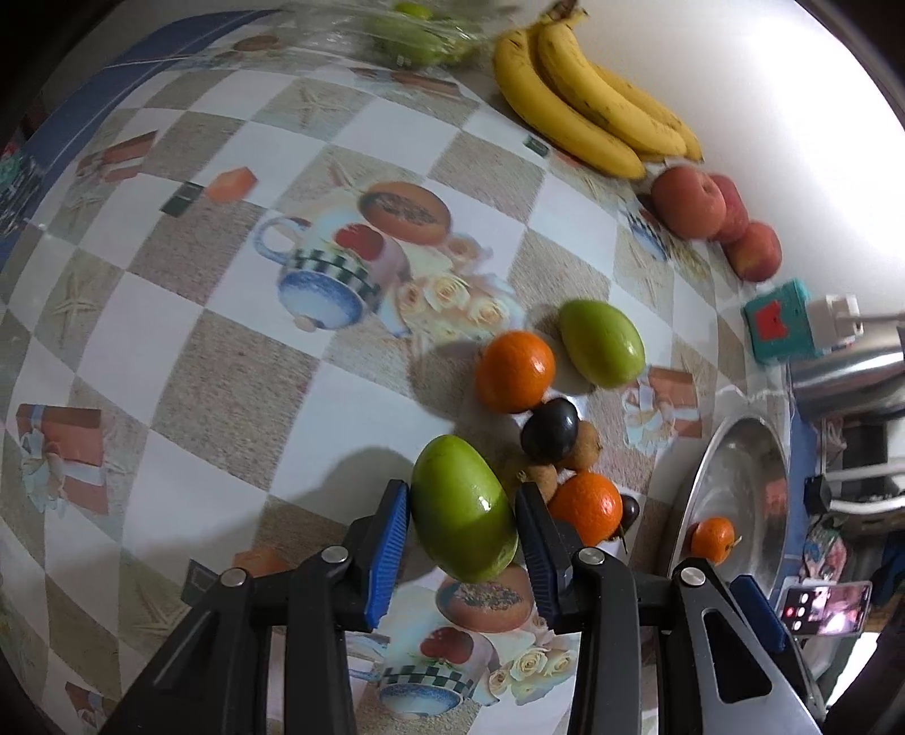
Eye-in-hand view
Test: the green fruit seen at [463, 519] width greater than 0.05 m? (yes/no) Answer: no
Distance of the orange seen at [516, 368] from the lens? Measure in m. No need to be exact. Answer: 0.14 m
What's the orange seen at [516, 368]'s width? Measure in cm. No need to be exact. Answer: 3 cm
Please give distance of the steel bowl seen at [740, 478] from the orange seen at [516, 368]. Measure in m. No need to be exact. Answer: 0.27 m
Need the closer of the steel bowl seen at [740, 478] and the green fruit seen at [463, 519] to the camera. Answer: the green fruit
